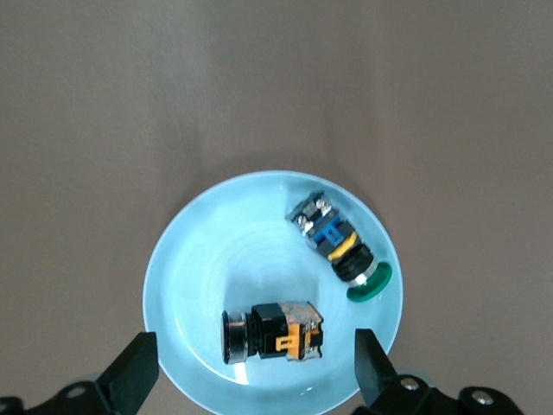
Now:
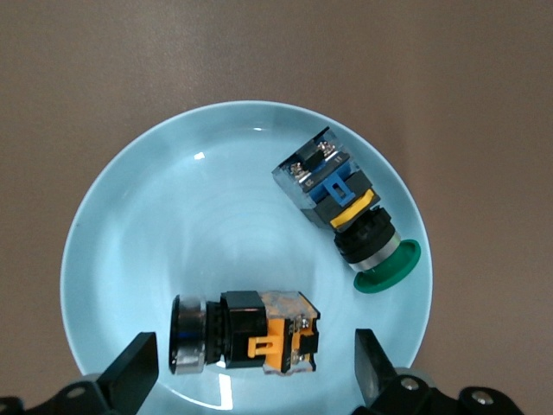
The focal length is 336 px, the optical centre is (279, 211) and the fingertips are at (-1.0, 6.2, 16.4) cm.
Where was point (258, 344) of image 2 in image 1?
[282, 341]
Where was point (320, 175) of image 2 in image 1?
[320, 226]
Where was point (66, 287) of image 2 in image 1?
[146, 308]
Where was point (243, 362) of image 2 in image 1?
[272, 354]
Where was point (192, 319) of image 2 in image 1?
[237, 327]
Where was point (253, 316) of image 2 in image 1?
[278, 323]
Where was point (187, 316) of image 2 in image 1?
[234, 325]
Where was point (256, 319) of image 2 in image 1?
[280, 325]
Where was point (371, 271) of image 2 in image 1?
[358, 287]
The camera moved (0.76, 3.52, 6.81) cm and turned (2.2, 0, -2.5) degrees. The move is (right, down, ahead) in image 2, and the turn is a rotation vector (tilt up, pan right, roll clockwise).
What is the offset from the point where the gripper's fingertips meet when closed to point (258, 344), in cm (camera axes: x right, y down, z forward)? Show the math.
Same point in image 1: (282, 341)
Lens distortion: small
Corrected for the turn = (282, 341) rotated by (-2.2, 0, 2.5) degrees = (276, 356)
Shift in x = 276 - 258 = 18 px
Pixels from centre = 276 - 279 = -3 px
Depth = (focal length * move right - pixels from centre * move ahead) / shift = (336 * 0.76 - (-3) * 6.81) / 18 = (255.36 - (-20.43)) / 18 = 275.79 / 18 = 15.3 cm
Right of the camera = (x - centre x) * depth / focal length = (258 - 279) * 15.3 / 336 = -1.0 cm
Down from the camera = (y - centre y) * depth / focal length = (344 - 211) * 15.3 / 336 = 6.1 cm
From the fingertips = (right, down, depth) - fingertips = (-1.0, 6.1, 15.3) - (-1.0, 6.2, 16.4) = (0.0, -0.1, -1.1) cm
Between the fingers? yes
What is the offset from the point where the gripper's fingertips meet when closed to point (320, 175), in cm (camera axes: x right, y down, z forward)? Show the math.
Same point in image 1: (320, 226)
Lens distortion: small
Corrected for the turn = (320, 226) rotated by (-2.2, 0, 2.5) degrees = (319, 241)
Shift in y = 241 - 175 = 66 px
Pixels from centre = 241 - 211 = 30 px
Depth = (focal length * move down - pixels from centre * move ahead) / shift = (336 * 3.52 - 30 * 6.81) / 66 = (1182.72 - 204.3) / 66 = 978.42 / 66 = 14.8 cm
Right of the camera = (x - centre x) * depth / focal length = (320 - 279) * 14.8 / 336 = 1.8 cm
Down from the camera = (y - centre y) * depth / focal length = (175 - 211) * 14.8 / 336 = -1.6 cm
From the fingertips = (right, down, depth) - fingertips = (1.8, -1.6, 14.8) - (-1.0, 6.2, 16.4) = (2.8, -7.8, -1.6) cm
Between the fingers? no
